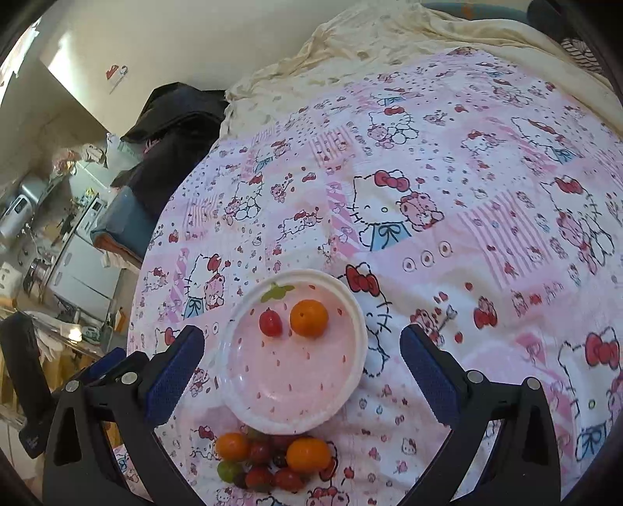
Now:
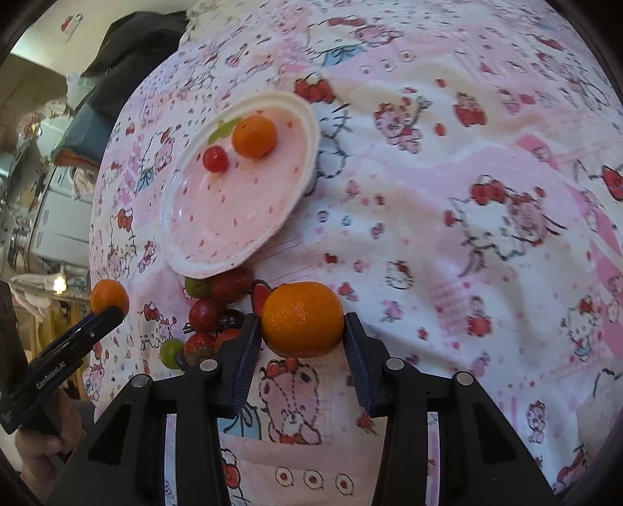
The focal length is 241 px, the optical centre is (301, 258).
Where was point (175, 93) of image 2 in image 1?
[220, 214]
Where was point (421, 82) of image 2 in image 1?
[452, 285]
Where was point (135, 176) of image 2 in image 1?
[181, 295]
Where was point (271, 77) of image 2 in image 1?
[321, 245]
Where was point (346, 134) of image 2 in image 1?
[386, 334]
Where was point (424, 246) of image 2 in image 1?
[428, 434]
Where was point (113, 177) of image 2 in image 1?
[156, 284]
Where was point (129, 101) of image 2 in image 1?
[171, 201]
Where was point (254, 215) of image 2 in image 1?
[307, 386]
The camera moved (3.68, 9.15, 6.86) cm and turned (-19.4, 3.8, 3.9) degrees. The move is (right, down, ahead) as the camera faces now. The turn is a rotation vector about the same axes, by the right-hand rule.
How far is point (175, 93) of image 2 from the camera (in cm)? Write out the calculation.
Same point in image 1: (220, 214)
Lens distortion: too large to triangulate
Depth ~ 34.8 cm
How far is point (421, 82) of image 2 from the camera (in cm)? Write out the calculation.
Same point in image 1: (452, 285)
Lens distortion: too large to triangulate
Depth ~ 13.8 cm
